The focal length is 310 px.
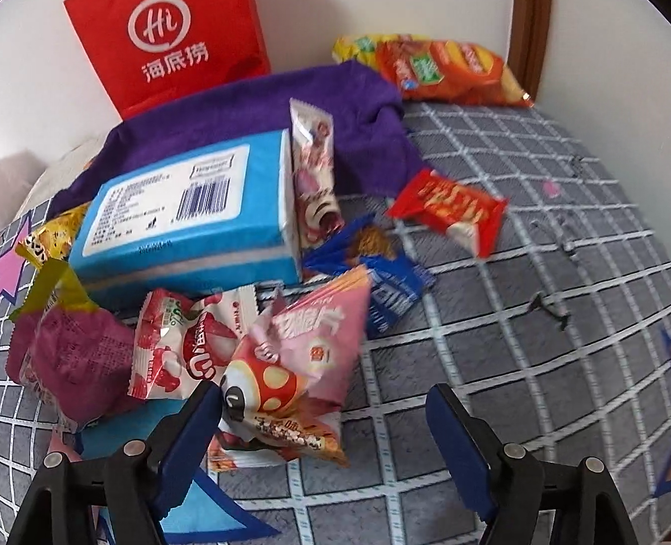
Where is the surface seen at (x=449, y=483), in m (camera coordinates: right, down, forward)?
(0.055, 0.096, 0.112)

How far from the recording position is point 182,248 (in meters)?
0.15

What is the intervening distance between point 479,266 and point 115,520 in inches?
8.18

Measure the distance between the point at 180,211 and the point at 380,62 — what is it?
12.23 inches

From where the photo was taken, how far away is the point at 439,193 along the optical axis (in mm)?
188

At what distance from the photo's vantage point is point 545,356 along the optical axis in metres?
0.14

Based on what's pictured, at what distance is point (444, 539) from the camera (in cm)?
9.7

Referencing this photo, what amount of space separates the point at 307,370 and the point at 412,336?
74mm

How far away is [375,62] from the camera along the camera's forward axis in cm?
32.5

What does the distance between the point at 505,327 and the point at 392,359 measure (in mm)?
69

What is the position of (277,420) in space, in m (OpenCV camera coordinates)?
(-0.020, 0.052, 0.098)

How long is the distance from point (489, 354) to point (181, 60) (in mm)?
449

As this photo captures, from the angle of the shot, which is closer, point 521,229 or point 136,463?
point 136,463

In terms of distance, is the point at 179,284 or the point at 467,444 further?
the point at 179,284

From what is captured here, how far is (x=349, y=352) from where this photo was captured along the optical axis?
117 millimetres

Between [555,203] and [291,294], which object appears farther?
[555,203]

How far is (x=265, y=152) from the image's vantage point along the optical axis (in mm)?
171

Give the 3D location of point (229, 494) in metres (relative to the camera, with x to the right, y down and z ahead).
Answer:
(-0.051, 0.105, 0.114)

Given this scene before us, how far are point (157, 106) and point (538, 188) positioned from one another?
45.0cm

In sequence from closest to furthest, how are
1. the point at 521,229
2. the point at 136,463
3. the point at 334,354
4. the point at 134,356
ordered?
the point at 136,463 → the point at 334,354 → the point at 134,356 → the point at 521,229

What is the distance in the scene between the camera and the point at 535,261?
179 millimetres

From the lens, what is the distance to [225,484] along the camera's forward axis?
117 mm

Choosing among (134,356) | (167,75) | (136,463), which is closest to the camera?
(136,463)
